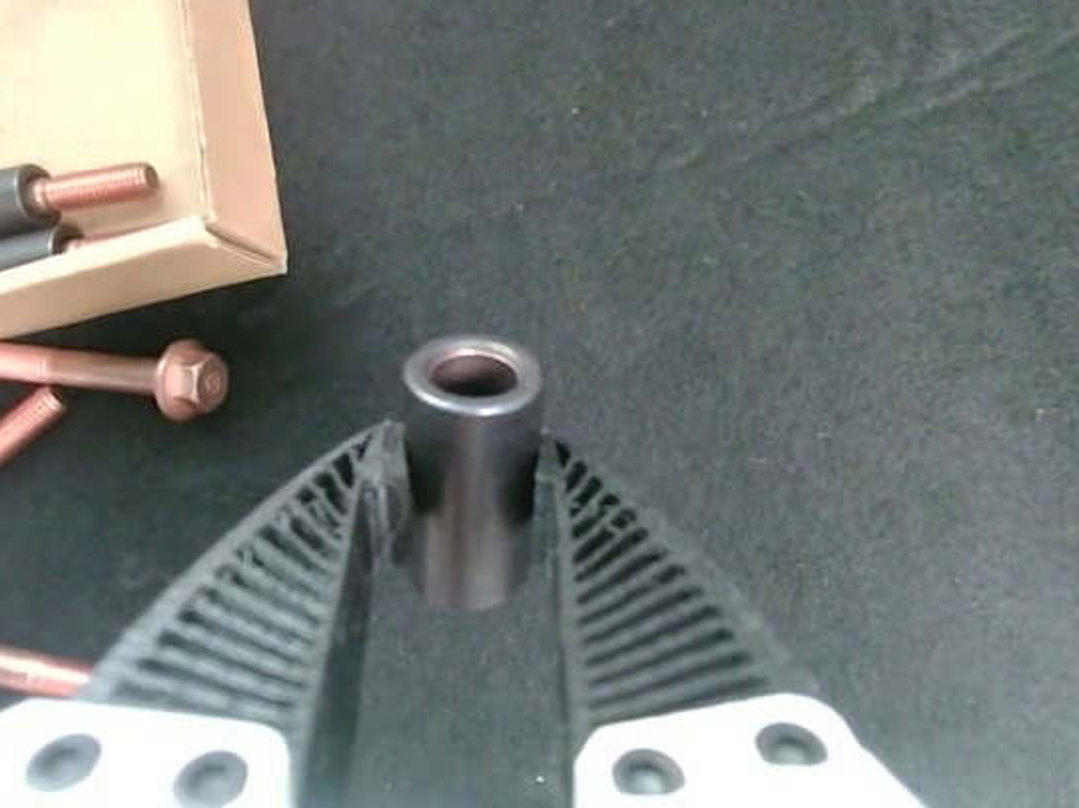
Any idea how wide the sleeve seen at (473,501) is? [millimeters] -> 18 mm.
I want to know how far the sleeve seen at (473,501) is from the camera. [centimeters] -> 13 cm.
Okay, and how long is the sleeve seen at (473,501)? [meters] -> 0.04 m.
